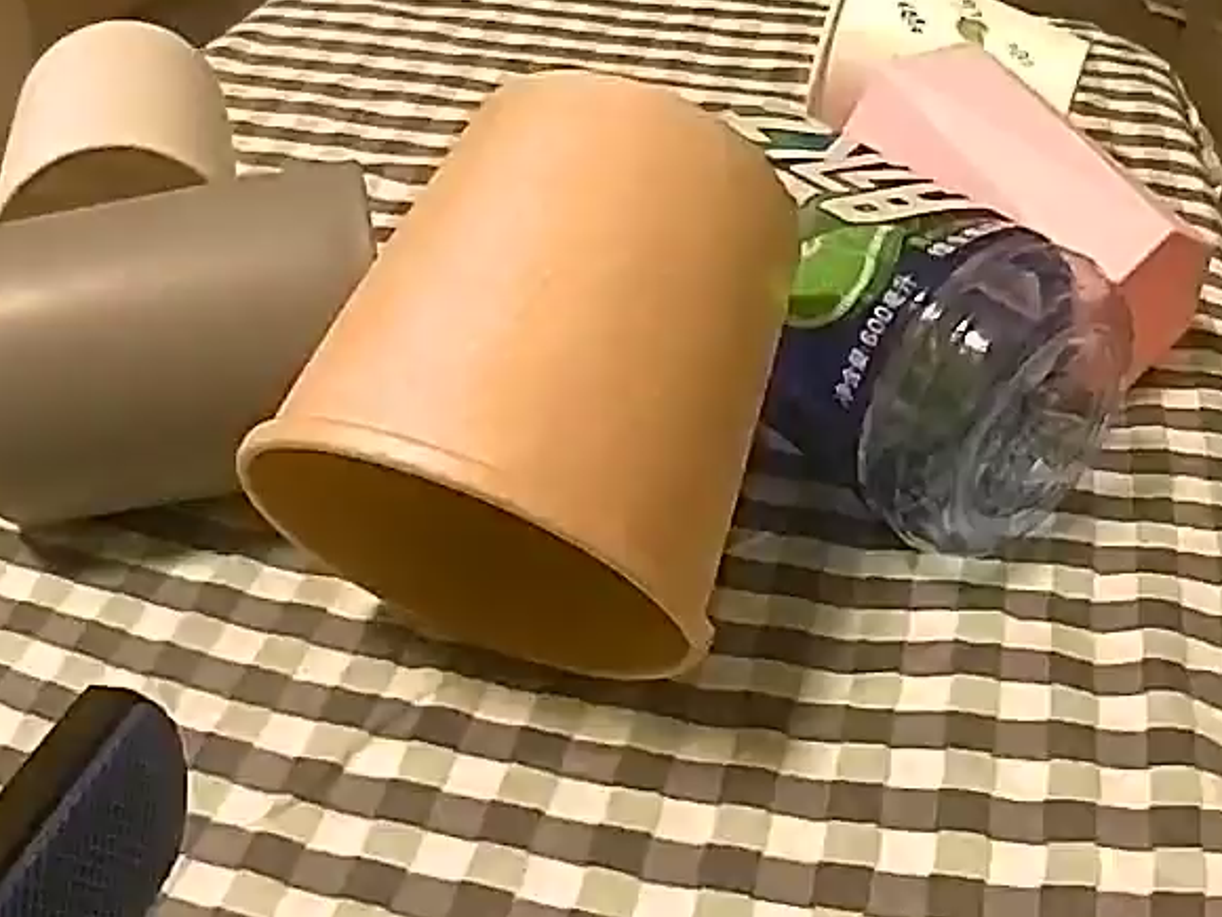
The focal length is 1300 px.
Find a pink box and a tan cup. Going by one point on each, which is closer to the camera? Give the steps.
Pink box: at (947, 116), depth ≈ 34.4 cm
Tan cup: at (515, 439), depth ≈ 19.2 cm
Compare the depths: 19.2 < 34.4
Closer to the camera: tan cup
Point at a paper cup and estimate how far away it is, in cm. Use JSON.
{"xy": [116, 116], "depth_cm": 30.0}
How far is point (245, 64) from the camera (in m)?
0.489
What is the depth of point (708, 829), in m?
0.225
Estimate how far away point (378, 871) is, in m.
0.212
